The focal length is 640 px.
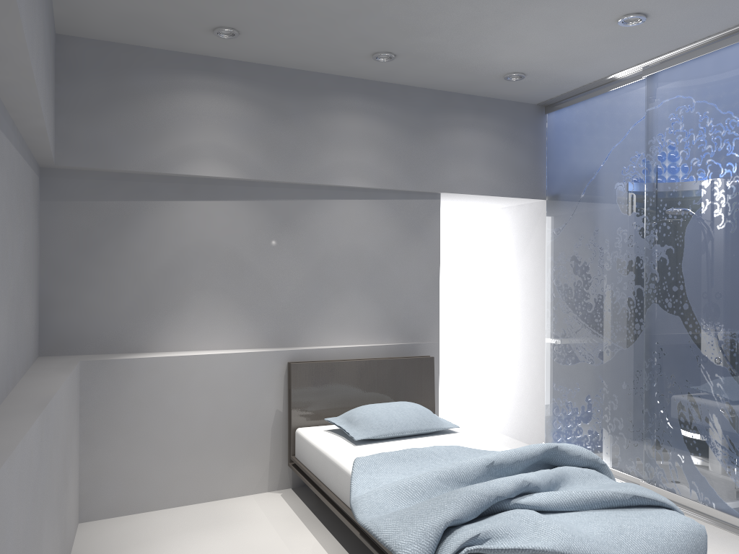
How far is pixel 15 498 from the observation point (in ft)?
5.74

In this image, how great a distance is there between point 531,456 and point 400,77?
2698mm

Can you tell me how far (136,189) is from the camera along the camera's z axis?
3.92 m

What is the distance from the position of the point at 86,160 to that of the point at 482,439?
111 inches

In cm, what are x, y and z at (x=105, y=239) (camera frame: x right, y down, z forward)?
(-159, -23, 385)

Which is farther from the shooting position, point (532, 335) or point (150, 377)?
point (532, 335)

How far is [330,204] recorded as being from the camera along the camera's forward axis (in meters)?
4.40

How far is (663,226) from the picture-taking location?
398 centimetres

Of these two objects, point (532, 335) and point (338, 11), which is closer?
point (338, 11)

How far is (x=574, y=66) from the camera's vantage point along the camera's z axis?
415 centimetres

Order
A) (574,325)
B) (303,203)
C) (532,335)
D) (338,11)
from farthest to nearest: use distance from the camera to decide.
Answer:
1. (532,335)
2. (574,325)
3. (303,203)
4. (338,11)

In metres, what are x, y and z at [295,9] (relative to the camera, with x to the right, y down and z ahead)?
(-0.38, -1.38, 3.30)

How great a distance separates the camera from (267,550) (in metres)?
3.20

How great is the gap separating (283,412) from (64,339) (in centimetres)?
138

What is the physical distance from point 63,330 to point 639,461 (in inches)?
145

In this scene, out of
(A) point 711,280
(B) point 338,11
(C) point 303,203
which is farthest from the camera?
(C) point 303,203

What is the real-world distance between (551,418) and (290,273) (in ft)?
7.73

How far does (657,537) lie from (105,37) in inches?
147

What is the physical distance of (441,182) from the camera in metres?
4.69

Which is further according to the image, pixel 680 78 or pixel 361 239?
pixel 361 239

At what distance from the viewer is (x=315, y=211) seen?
14.3 feet

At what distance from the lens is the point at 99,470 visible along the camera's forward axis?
359 cm

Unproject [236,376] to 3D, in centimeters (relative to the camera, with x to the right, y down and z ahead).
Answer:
(-83, 62, 398)
